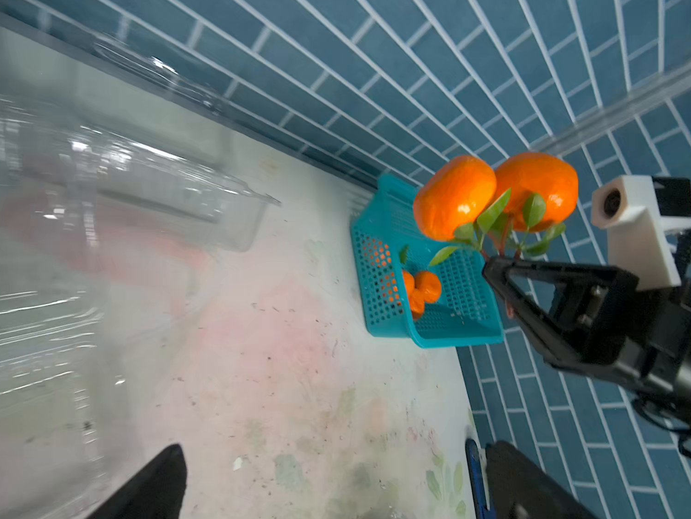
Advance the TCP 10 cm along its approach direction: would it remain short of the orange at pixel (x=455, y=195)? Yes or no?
yes
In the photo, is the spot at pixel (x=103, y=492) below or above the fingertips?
The spot at pixel (x=103, y=492) appears below the fingertips in the photo.
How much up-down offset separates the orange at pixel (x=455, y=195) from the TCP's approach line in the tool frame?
Roughly 3.1 cm up.
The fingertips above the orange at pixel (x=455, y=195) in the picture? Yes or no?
No.
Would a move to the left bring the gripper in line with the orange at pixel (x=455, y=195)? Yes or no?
no
